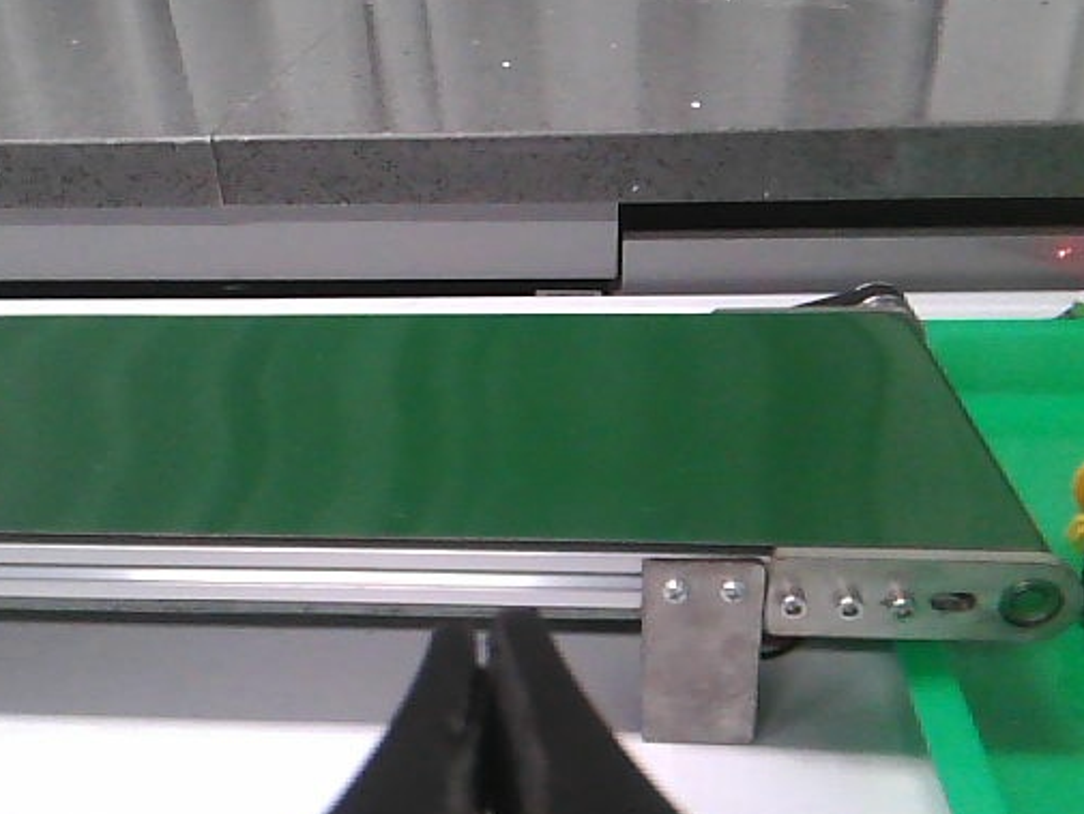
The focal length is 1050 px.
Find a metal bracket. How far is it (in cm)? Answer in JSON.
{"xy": [702, 604], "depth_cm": 29.7}
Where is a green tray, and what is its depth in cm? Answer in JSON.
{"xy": [1050, 735], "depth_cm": 31.8}
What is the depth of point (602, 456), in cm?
33.5
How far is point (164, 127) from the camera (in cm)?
60.2
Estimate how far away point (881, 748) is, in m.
0.319
